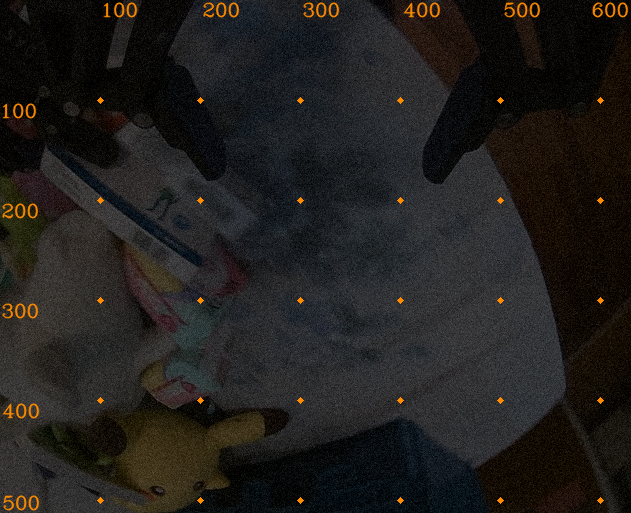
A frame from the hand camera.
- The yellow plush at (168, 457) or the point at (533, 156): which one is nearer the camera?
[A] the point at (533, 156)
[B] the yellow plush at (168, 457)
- [B]
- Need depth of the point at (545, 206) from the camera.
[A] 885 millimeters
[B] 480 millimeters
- [A]
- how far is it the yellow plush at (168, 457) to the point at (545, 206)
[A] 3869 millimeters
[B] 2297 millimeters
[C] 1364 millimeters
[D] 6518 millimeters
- [C]
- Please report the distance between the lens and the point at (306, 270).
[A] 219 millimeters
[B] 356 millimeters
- [A]
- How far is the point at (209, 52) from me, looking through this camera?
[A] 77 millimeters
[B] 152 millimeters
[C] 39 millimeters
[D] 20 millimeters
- [B]
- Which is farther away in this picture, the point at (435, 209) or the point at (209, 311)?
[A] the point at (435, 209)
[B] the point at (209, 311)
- [A]
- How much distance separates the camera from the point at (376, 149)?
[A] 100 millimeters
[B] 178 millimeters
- [B]
